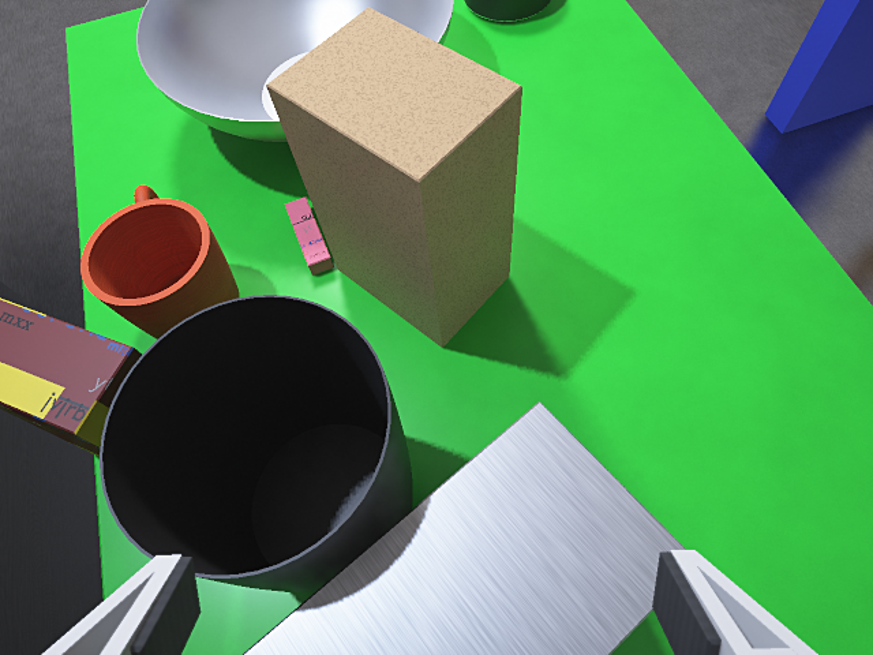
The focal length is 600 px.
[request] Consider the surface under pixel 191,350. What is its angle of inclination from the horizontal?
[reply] 90°
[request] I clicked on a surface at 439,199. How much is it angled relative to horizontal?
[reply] 90°
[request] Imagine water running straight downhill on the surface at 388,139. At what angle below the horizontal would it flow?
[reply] 0°
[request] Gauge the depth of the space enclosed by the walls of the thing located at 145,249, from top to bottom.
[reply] 6.8 cm
